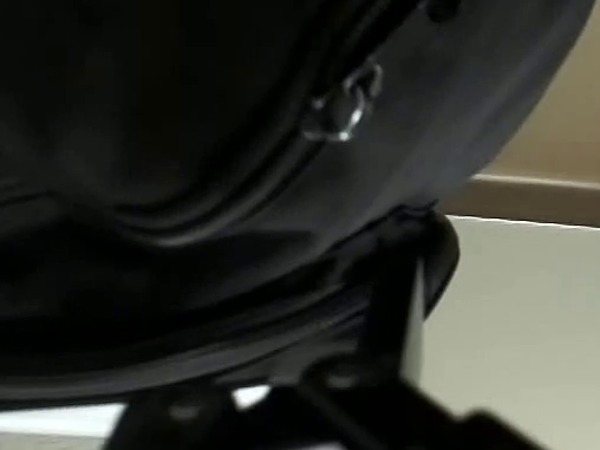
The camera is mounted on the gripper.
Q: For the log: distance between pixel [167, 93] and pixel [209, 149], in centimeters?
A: 1.4 cm
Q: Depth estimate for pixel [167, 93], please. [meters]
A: 0.186 m
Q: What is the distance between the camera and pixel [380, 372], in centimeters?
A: 11.8 cm
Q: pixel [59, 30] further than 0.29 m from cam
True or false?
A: False
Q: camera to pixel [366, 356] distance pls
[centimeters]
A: 12.3 cm
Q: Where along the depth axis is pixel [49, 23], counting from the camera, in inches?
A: 7.5 in
